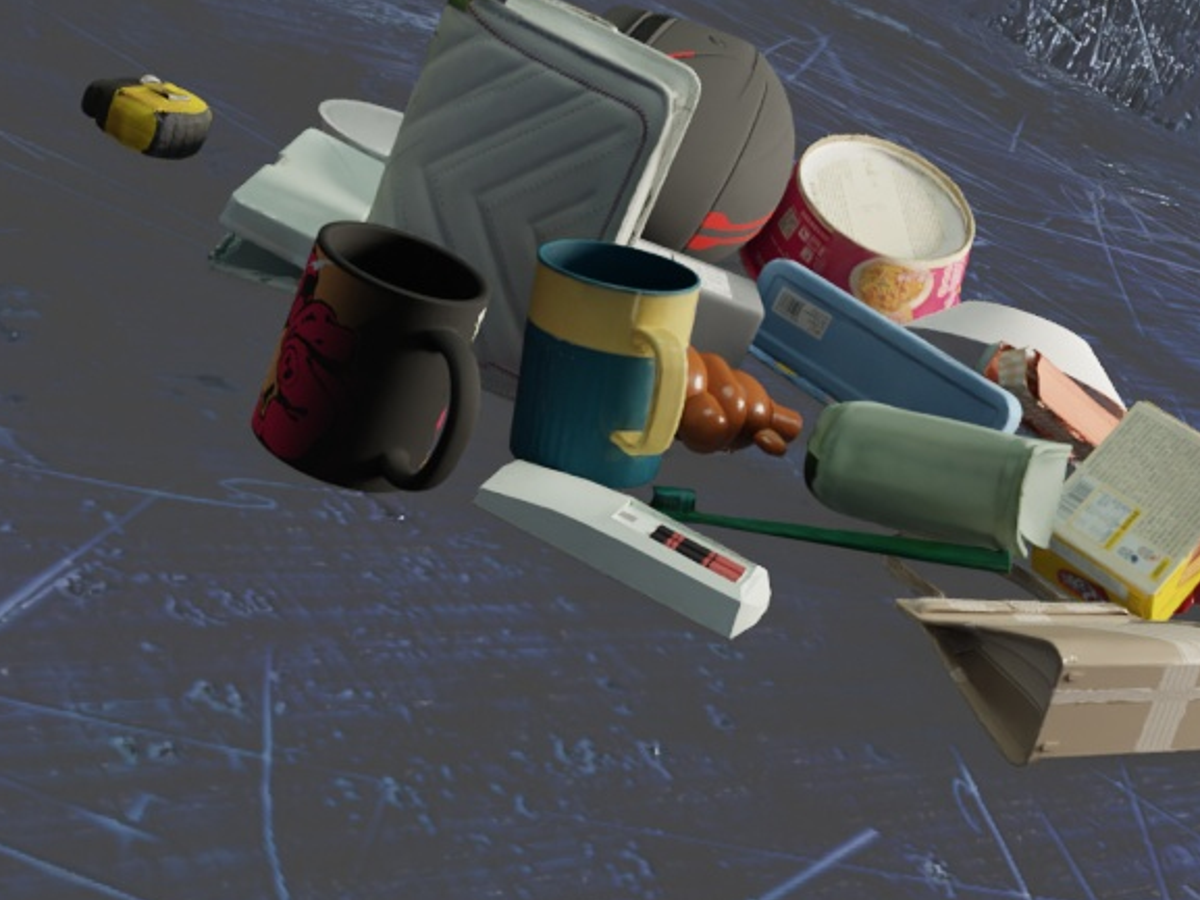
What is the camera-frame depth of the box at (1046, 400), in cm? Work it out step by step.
Edge pixels: (986, 361), (1107, 437)
Real size across the view ≈ 9.4 cm
Size in pixels = √((1107 − 986)² + (437 − 361)²) = 143 px
Focal length ≈ 1910 px
Distance from the camera = focal length × real size ÷ size in pixels = 1910 × 9.4 ÷ 143 = 125.6 cm
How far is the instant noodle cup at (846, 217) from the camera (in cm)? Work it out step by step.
Edge pixels: (759, 232), (959, 299)
Real size across the view ≈ 15.4 cm
Size in pixels = √((959 − 759)² + (299 − 232)²) = 211 px
Distance from the camera = focal length × real size ÷ size in pixels = 1910 × 15.4 ÷ 211 = 139.4 cm
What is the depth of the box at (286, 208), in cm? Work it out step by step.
Edge pixels: (224, 270), (354, 146)
Real size across the view ≈ 10.4 cm
Size in pixels = √((354 − 224)² + (270 − 146)²) = 180 px
Distance from the camera = focal length × real size ÷ size in pixels = 1910 × 10.4 ÷ 180 = 110.4 cm
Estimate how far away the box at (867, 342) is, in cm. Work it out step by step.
Edge pixels: (758, 280), (1017, 433)
Real size across the view ≈ 19.3 cm
Size in pixels = √((1017 − 758)² + (433 − 280)²) = 301 px
Distance from the camera = focal length × real size ÷ size in pixels = 1910 × 19.3 ÷ 301 = 122.5 cm
